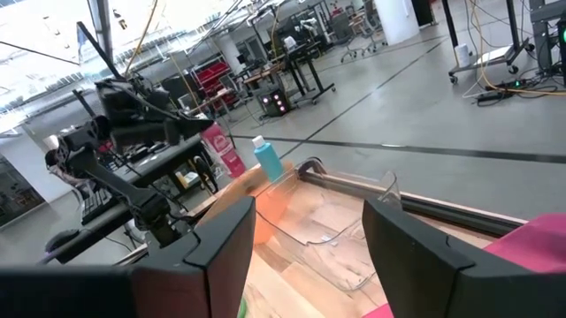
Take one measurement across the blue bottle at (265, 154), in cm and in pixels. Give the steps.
Real size ~ 11.7 cm
Opposite edges: (257, 137), (277, 177)
Size in pixels = sqrt((277 - 257)**2 + (177 - 137)**2) = 45 px
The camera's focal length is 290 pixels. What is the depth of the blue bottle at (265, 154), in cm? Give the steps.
Depth = focal length * real size / size in pixels = 290 * 11.7 / 45 = 75.4 cm
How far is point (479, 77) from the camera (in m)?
2.95
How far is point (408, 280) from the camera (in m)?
0.07
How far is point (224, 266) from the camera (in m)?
0.07
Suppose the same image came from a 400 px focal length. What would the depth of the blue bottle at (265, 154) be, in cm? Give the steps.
Depth = focal length * real size / size in pixels = 400 * 11.7 / 45 = 104.0 cm
